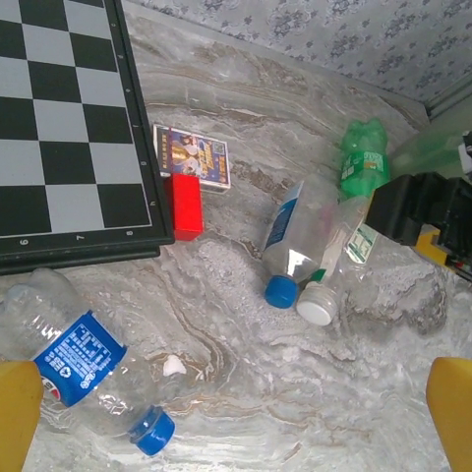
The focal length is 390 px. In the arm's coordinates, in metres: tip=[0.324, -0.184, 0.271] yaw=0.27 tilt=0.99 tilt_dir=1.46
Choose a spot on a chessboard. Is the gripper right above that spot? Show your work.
Chessboard: pixel (17, 118)
Going straight down, the gripper lands at: (77, 403)
Error right in the picture: about -0.082 m
Error up in the picture: about 0.209 m
Picture right, in the arm's axes = (cos(yaw), sin(yaw)) = (cos(0.27), sin(0.27)) = (0.964, 0.267)
Picture up, in the arm's axes = (-sin(yaw), cos(yaw)) = (-0.267, 0.964)
Move = error right * picture right + error up * picture up = -0.082 * (0.964, 0.267) + 0.209 * (-0.267, 0.964) = (-0.135, 0.180) m
New position = tip + move = (0.324, -0.184) + (-0.135, 0.180) = (0.189, -0.004) m
Distance to move = sqrt((-0.135)^2 + 0.180^2) = 0.225 m
Lined up (within 0.02 m)? 0.225 >= 0.02, so no
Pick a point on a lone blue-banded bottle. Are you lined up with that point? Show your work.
Lone blue-banded bottle: pixel (76, 359)
Going straight down, the gripper lands at: (77, 403)
Error right in the picture: about -0.007 m
Error up in the picture: about 0.028 m
Picture right, in the arm's axes = (cos(yaw), sin(yaw)) = (cos(0.27), sin(0.27)) = (0.964, 0.267)
Picture up, in the arm's axes = (-sin(yaw), cos(yaw)) = (-0.267, 0.964)
Move = error right * picture right + error up * picture up = -0.007 * (0.964, 0.267) + 0.028 * (-0.267, 0.964) = (-0.014, 0.025) m
New position = tip + move = (0.324, -0.184) + (-0.014, 0.025) = (0.310, -0.159) m
Distance to move = sqrt((-0.014)^2 + 0.025^2) = 0.029 m
Lined up (within 0.02 m)? 0.029 >= 0.02, so no
